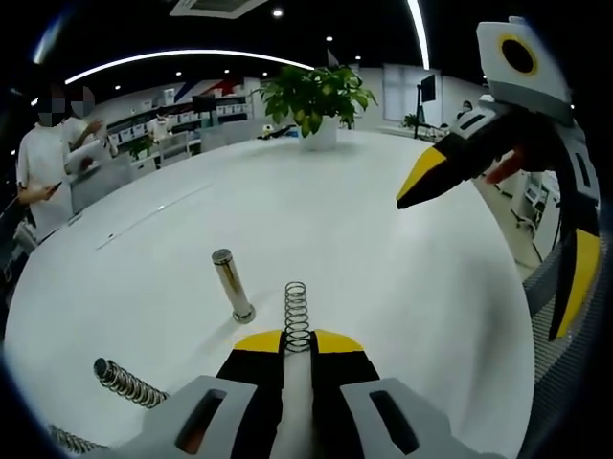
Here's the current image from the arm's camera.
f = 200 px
1. Please report how much more distance separates the camera from point column 162, row 166 than from point column 456, row 341. Measure in cm.
~206.7 cm
2. How far is it from point column 424, row 222 over to point column 448, row 215 in cm?
~6.5 cm
3. please estimate depth for point column 448, row 215
Measure in cm.
~25.4 cm
4. Straight-line distance, point column 239, row 111 to point column 456, row 341 in cm?
~667.0 cm
5. which of point column 424, row 222 and point column 372, row 320 does the camera see from farther away
point column 424, row 222
